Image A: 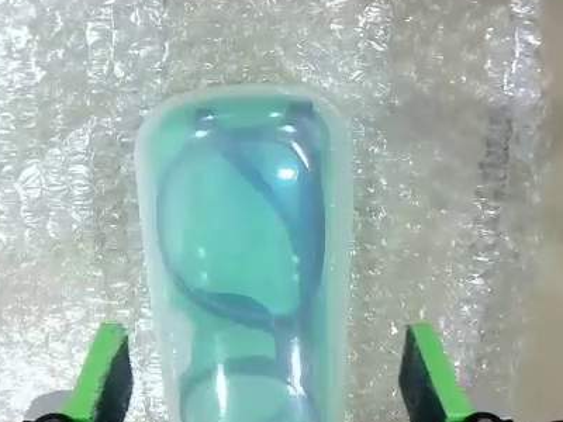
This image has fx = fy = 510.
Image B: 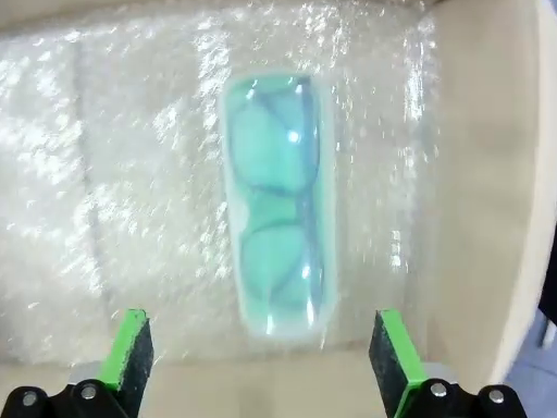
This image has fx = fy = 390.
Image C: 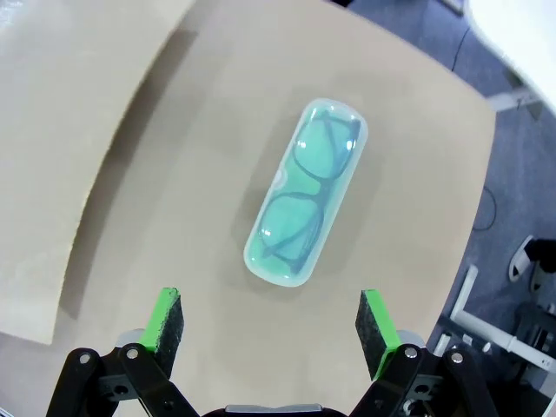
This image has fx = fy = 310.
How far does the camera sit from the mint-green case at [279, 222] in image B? 220 mm
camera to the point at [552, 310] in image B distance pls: 631 mm
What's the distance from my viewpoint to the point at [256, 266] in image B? 229 mm
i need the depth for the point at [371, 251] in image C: 291 mm
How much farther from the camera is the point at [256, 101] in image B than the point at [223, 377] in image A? 49 mm
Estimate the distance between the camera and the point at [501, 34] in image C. 322 mm
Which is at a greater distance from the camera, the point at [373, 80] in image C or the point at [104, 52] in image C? The point at [373, 80] in image C
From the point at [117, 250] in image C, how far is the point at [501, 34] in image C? 563 mm
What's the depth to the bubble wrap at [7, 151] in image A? 154 mm
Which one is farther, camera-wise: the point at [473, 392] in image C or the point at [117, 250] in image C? The point at [117, 250] in image C
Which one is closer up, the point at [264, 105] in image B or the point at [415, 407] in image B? The point at [415, 407] in image B
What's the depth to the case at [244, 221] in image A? 147 mm
